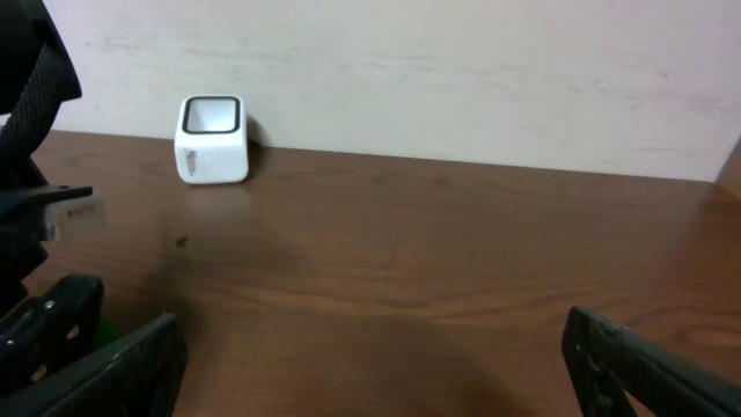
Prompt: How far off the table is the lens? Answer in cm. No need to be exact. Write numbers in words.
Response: twenty-five centimetres

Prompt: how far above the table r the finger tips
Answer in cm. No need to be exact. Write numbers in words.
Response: seventeen centimetres

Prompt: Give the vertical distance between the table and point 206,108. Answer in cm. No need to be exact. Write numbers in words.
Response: eight centimetres

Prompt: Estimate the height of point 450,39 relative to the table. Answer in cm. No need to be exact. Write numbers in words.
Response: eighteen centimetres

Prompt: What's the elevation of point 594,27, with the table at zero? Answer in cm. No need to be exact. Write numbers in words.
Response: twenty-one centimetres

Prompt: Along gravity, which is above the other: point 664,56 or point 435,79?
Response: point 664,56

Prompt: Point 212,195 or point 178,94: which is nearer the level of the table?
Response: point 212,195

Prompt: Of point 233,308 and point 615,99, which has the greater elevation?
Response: point 615,99

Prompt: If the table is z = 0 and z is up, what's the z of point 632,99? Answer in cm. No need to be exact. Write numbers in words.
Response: twelve centimetres

